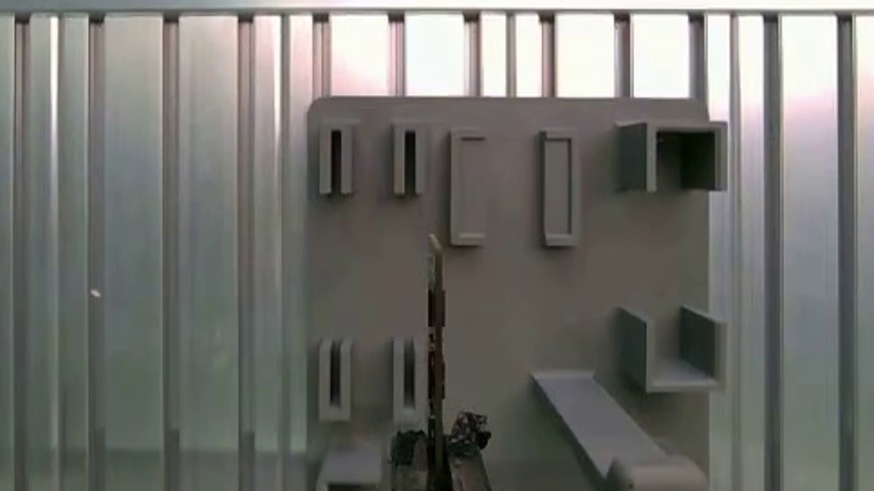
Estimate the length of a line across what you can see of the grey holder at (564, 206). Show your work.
Actual span ≈ 19.8 cm
Opposite edges: (310, 312), (713, 316)
Span in the image = √((713 − 310)² + (316 − 312)²) = 403 px
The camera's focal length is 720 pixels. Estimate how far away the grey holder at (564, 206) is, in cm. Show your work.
Distance from the camera = focal length × actual span / span in the image = 720 × 19.8 / 403 = 35.4 cm
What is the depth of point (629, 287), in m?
0.366
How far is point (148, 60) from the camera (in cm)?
37.5
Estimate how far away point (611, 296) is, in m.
0.366
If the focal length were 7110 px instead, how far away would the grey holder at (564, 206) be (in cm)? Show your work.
Distance from the camera = focal length × actual span / span in the image = 7110 × 19.8 / 403 = 349.3 cm
